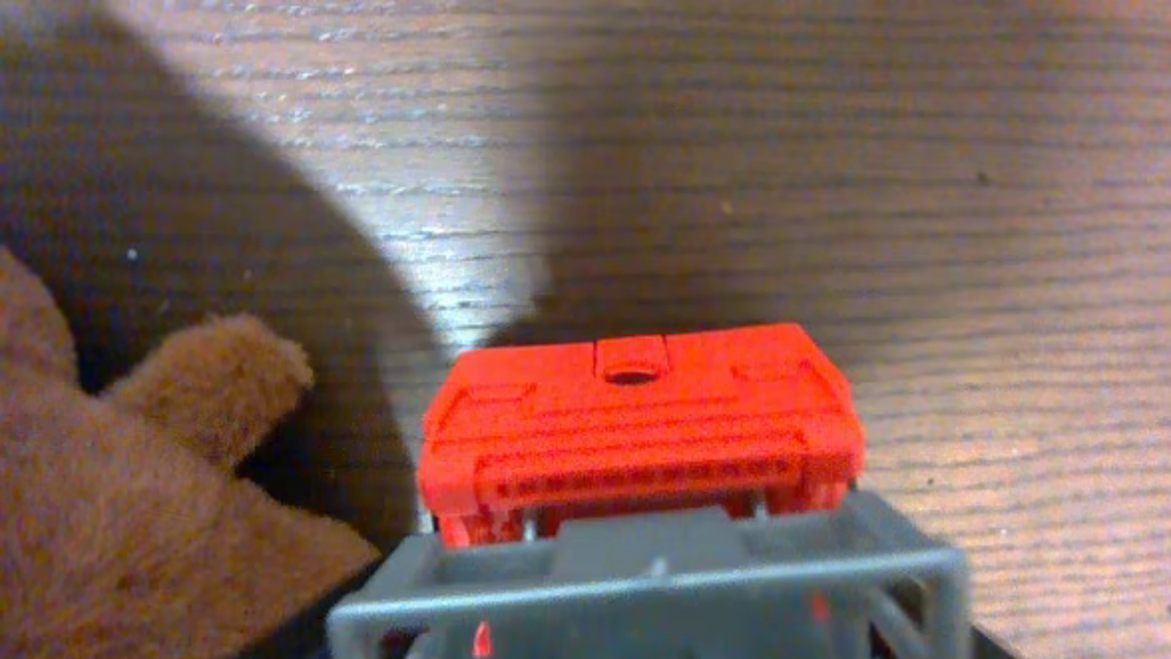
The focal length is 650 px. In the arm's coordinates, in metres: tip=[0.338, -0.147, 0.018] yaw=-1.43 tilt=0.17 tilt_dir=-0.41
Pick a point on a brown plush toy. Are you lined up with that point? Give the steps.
Brown plush toy: at (162, 564)
Where the gripper would land: (616, 491)
Offset right in the picture: about -0.059 m
Offset up in the picture: about 0.013 m (as if seen from straight overhead; perspective puts the point's pixel below the landing spot)
Picture right, in the arm's axes = (cos(yaw), sin(yaw)) = (cos(-1.43), sin(-1.43)) = (0.140, -0.990)
Picture up, in the arm's axes = (-sin(yaw), cos(yaw)) = (0.990, 0.140)
Move = offset right * picture right + offset up * picture up = -0.059 * (0.140, -0.990) + 0.013 * (0.990, 0.140) = (0.005, 0.060) m
Target = tip + move = (0.338, -0.147) + (0.005, 0.060) = (0.343, -0.087) m
Distance to move = sqrt(0.005^2 + 0.060^2) = 0.060 m
Lined up (within 0.02 m)? 0.060 >= 0.02, so no
